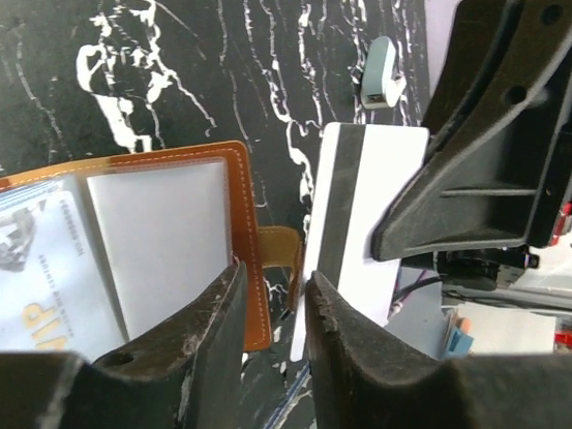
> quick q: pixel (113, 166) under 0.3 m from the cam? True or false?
True.
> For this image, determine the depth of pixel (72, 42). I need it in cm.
18.8 cm.
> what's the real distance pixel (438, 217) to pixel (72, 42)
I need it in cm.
16.8 cm.
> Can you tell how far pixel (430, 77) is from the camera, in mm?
651 mm.
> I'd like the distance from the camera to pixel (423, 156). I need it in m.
0.174 m.
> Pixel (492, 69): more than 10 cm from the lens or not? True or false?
True.
